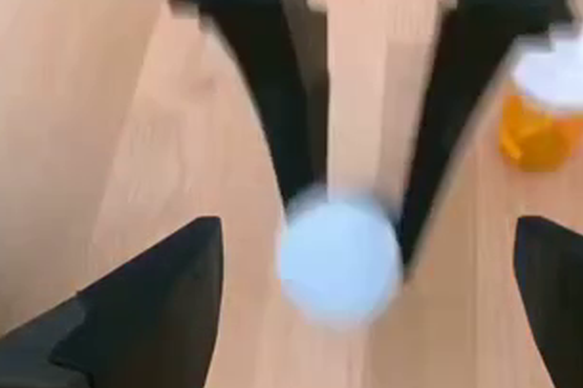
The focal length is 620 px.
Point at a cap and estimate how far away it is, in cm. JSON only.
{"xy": [341, 258], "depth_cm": 13.1}
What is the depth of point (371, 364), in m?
0.26
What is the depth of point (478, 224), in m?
0.29
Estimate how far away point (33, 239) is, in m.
0.31
